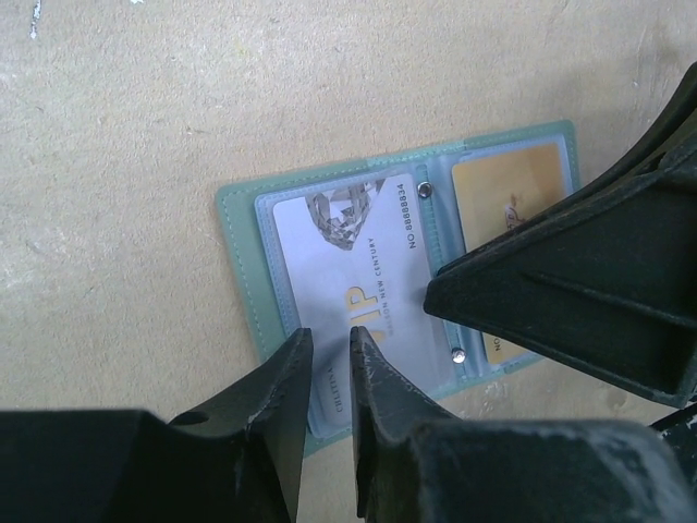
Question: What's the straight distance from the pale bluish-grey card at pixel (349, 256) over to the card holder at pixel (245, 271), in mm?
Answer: 38 mm

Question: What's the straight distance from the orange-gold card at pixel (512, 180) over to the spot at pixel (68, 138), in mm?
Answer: 167 mm

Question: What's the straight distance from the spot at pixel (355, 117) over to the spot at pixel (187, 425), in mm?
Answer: 129 mm

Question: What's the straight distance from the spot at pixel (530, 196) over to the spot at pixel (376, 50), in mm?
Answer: 90 mm

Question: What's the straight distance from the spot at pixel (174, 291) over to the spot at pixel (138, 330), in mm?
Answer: 17 mm

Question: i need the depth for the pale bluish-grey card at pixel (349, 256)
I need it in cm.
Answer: 15.9 cm

